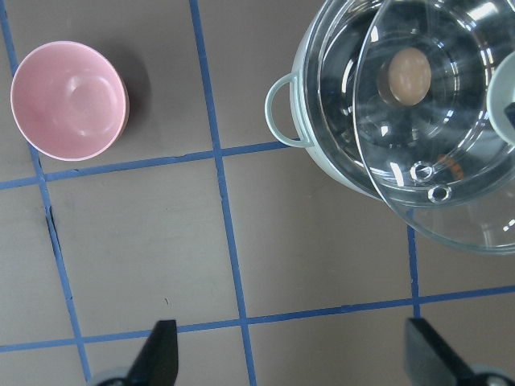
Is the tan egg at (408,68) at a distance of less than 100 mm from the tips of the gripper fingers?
no
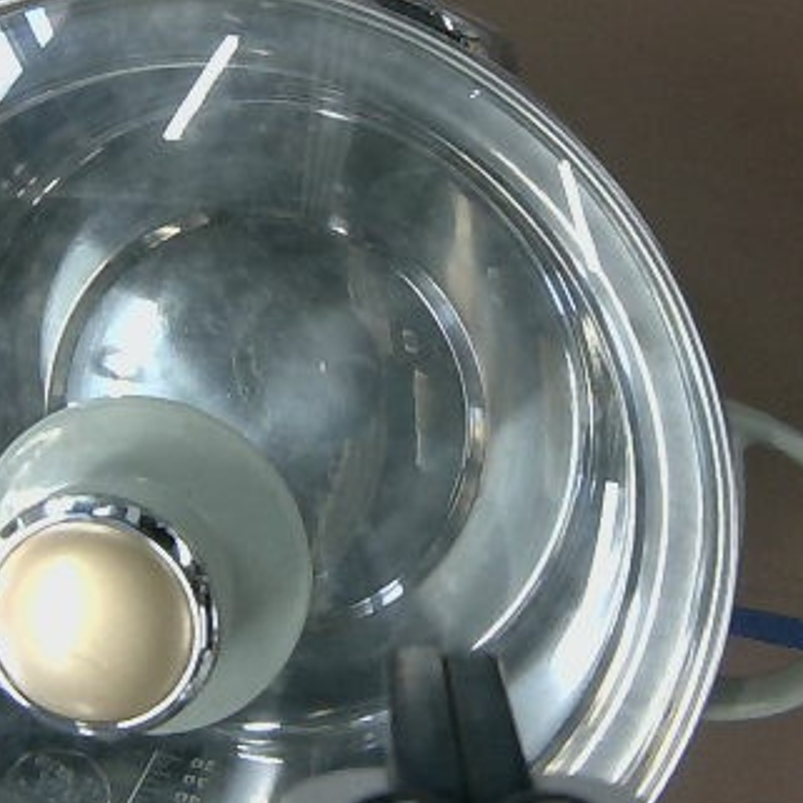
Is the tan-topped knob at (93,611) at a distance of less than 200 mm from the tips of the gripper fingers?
yes
